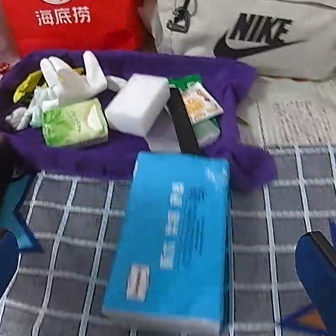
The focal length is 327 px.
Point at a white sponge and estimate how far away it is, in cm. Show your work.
Position in the image: (137, 102)
Endpoints: (119, 91), (158, 115)
Size in pixels = √((158 − 119)² + (115 − 91)²) = 46 px
True size ≈ 5.8 cm
Depth = focal length × true size / size in pixels = 327 × 5.8 / 46 = 41.2 cm
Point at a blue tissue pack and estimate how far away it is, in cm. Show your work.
Position in the image: (172, 244)
Endpoints: (118, 237), (228, 247)
Size in pixels = √((228 − 118)² + (247 − 237)²) = 110 px
True size ≈ 8.7 cm
Depth = focal length × true size / size in pixels = 327 × 8.7 / 110 = 25.9 cm
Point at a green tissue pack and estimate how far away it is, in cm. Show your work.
Position in the image: (73, 123)
Endpoints: (42, 132), (105, 119)
Size in pixels = √((105 − 42)² + (132 − 119)²) = 64 px
True size ≈ 7.6 cm
Depth = focal length × true size / size in pixels = 327 × 7.6 / 64 = 38.8 cm
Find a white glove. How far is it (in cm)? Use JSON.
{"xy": [65, 80], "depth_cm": 39.7}
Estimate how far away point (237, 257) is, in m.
0.285
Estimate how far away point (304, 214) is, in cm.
31.3
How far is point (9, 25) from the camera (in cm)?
50.1
